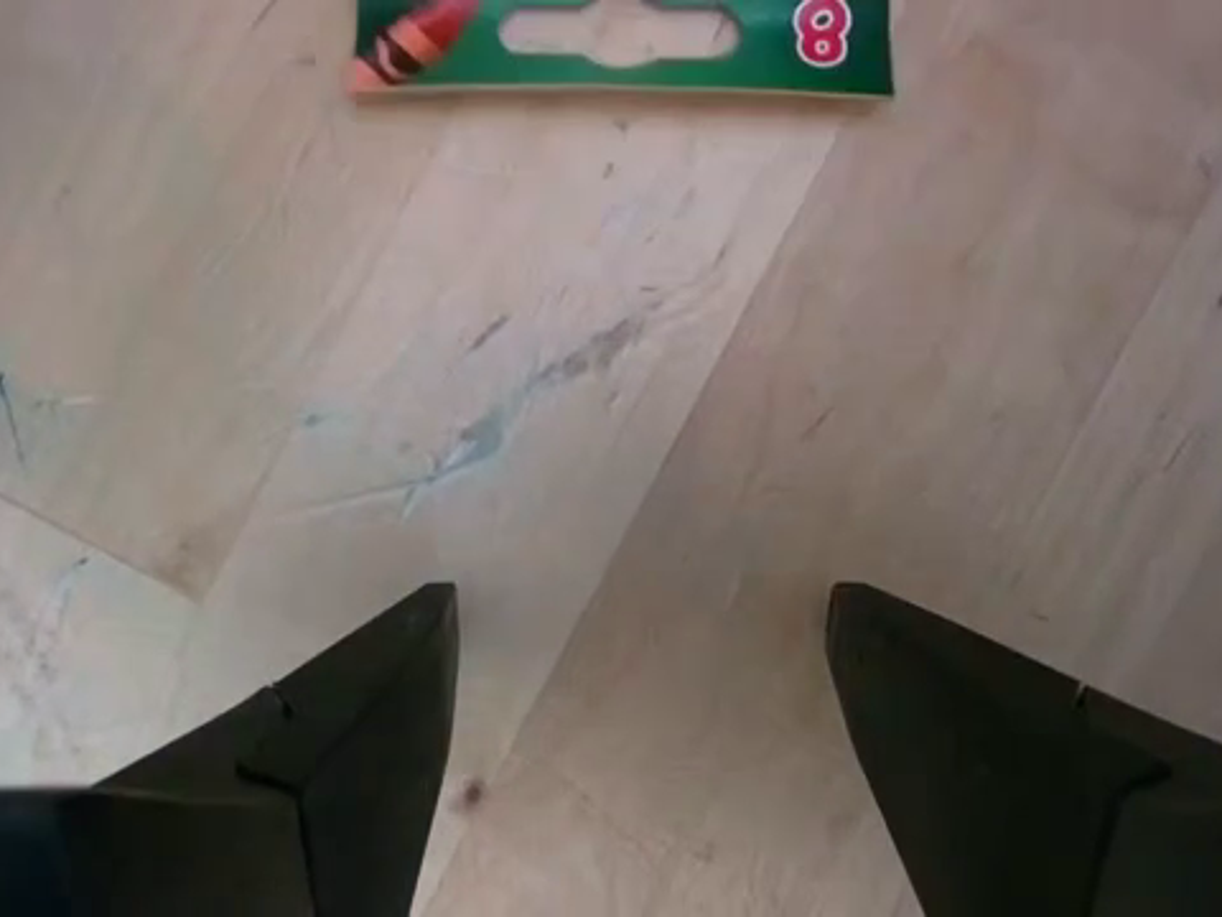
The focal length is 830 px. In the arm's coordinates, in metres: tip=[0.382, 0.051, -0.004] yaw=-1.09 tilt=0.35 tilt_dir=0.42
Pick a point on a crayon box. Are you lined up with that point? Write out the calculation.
Crayon box: at (619, 42)
Spot straight below the gripper: (642, 609)
Offset right in the image ≈ -0.003 m
Offset up in the image ≈ 0.075 m
Image right, in the arm's axes = (cos(yaw), sin(yaw)) = (cos(-1.09), sin(-1.09)) = (0.462, -0.887)
Image up, in the arm's axes = (-sin(yaw), cos(yaw)) = (0.887, 0.462)
Move = offset right × image right + offset up × image up = -0.003 × (0.462, -0.887) + 0.075 × (0.887, 0.462) = (0.065, 0.037) m
Goal = tip + move = (0.382, 0.051) + (0.065, 0.037) = (0.447, 0.088) m
Length of the move = √(0.065² + 0.037²) = 0.075 m
Lined up (within 0.02 m)? 0.075 ≥ 0.02, so no
